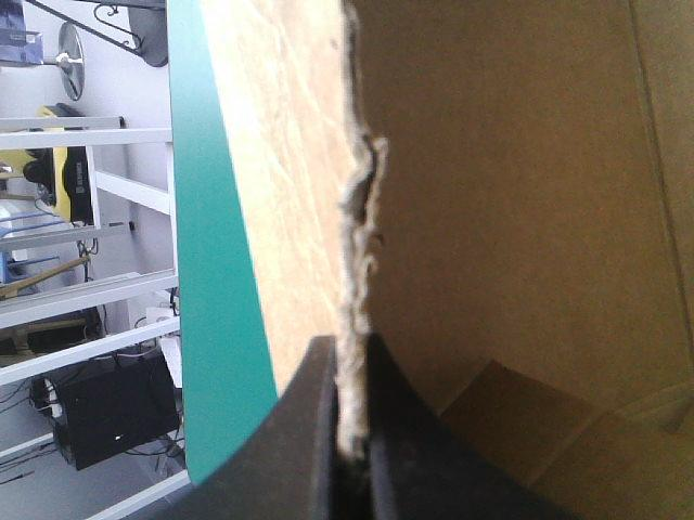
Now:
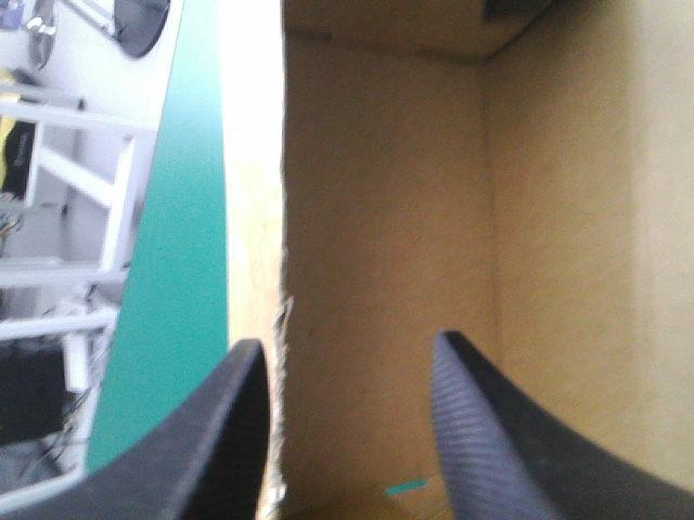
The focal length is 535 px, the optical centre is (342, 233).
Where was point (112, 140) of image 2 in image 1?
[156, 148]
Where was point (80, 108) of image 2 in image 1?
[123, 127]
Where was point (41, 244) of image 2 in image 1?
[119, 261]
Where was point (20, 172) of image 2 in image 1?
[83, 199]
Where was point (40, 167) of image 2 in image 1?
[99, 189]
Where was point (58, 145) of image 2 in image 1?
[110, 165]
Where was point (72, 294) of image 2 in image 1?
[157, 300]
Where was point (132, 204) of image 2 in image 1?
hidden
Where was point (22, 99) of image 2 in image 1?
[67, 129]
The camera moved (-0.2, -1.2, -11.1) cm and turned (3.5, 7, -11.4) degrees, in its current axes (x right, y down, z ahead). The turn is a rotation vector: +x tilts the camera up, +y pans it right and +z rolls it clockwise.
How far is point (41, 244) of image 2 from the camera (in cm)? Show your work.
Match in image 1: (119, 261)
Lens distortion: small
With the camera's turn undone = (119, 261) rotated by (-3.5, -7, 11.4) degrees = (33, 242)
Disparity in x = 33 − 41 = -8 px, too small to triangulate
Estimated depth ≈ 341.9 cm
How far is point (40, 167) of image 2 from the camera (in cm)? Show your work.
Match in image 1: (99, 189)
Lens distortion: small
With the camera's turn undone = (99, 189) rotated by (-3.5, -7, 11.4) degrees = (29, 163)
Disparity in x = 29 − 40 = -11 px
Pixels from centre = 29 − 342 = -313 px
Depth = (focal length × move right − pixels from centre × move ahead) / disparity = (535 × (-0.2) − (-313) × (-11.1)) / (-11) = (-107 − 3474.3) / (-11) = -3581.3 / (-11) = 325.6 cm
